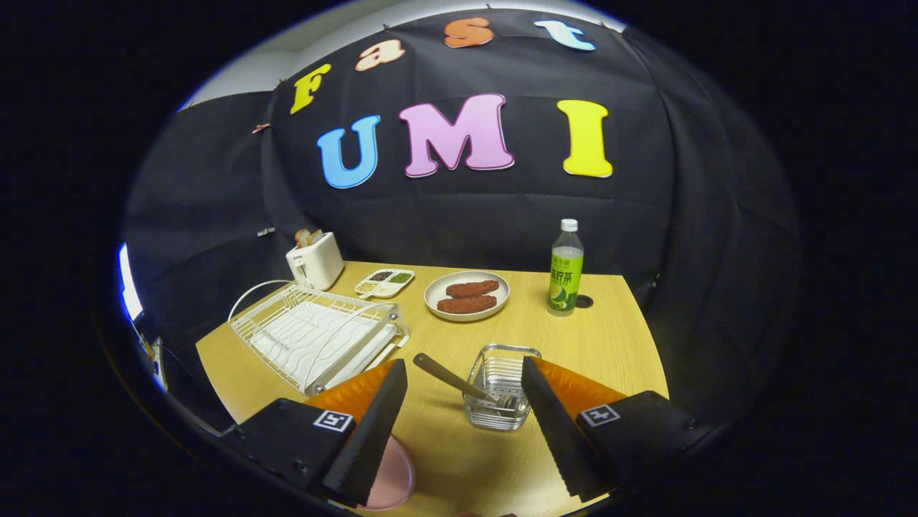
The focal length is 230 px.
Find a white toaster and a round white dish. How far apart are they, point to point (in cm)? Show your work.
White toaster: pixel (315, 261), depth ≈ 60.1 cm
Round white dish: pixel (434, 294), depth ≈ 55.6 cm
Offset across the image ≈ 38.6 cm
Depth offset = 60.1 - 55.6 = 4.5 cm
Distance = √(offset across the image² + depth offset²) = √(38.6² + 4.5²) = 38.9 cm
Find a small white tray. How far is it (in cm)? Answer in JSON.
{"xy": [385, 282], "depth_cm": 62.8}
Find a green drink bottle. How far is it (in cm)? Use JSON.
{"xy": [566, 268], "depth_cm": 39.8}
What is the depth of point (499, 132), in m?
0.575
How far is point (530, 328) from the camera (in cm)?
42.1
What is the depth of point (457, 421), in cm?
24.5
